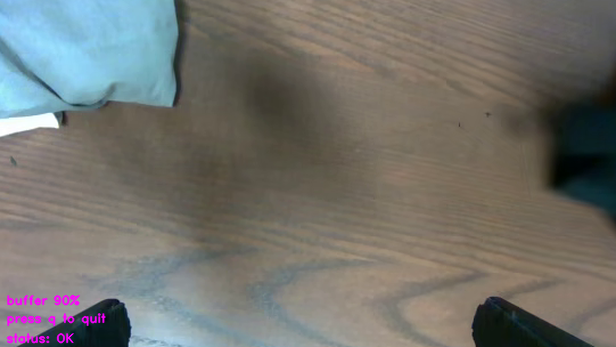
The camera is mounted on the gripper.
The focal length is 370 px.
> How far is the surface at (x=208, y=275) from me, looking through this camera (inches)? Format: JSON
{"answer_in": 11.3}
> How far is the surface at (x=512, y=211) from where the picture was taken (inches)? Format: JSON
{"answer_in": 14.4}
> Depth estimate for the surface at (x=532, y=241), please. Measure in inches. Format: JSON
{"answer_in": 14.3}
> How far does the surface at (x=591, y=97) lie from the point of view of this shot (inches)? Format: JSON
{"answer_in": 16.8}
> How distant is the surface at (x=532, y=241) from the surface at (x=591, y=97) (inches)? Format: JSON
{"answer_in": 7.7}
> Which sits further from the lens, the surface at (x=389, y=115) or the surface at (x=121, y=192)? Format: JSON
{"answer": "surface at (x=389, y=115)"}
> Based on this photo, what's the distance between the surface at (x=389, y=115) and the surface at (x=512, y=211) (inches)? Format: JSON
{"answer_in": 6.1}
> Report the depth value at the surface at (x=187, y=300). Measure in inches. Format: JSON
{"answer_in": 11.0}
